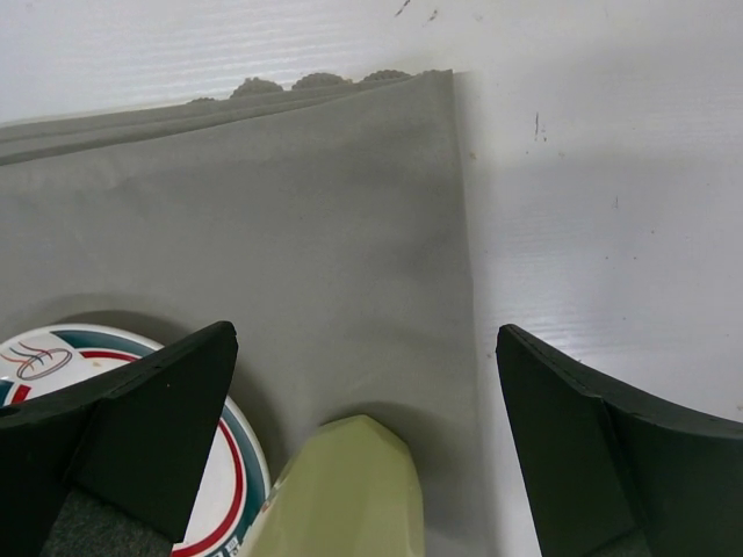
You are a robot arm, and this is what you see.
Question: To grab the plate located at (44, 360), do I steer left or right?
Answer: Left.

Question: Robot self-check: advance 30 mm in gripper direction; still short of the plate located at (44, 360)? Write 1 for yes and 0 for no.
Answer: 1

